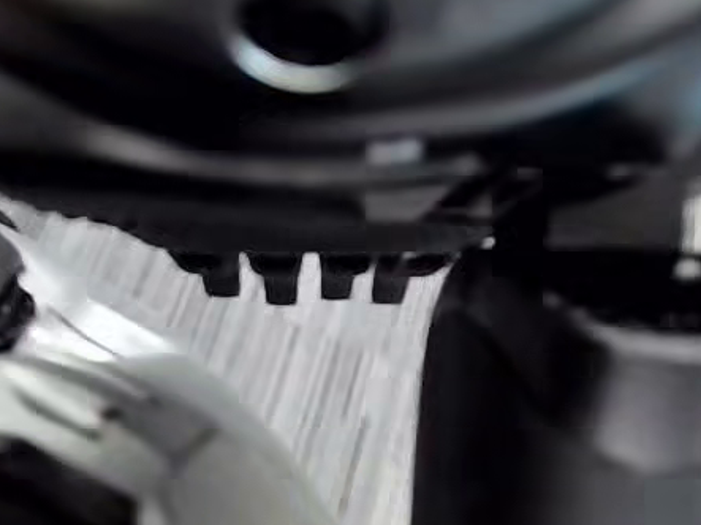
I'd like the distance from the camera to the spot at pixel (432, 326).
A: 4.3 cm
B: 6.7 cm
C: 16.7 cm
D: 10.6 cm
B
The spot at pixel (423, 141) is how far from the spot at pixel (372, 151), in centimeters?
0.5 cm.
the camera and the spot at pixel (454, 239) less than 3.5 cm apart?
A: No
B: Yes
A
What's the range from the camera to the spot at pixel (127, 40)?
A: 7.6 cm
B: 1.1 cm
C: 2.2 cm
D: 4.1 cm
D
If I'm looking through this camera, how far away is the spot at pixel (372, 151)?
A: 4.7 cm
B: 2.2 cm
A
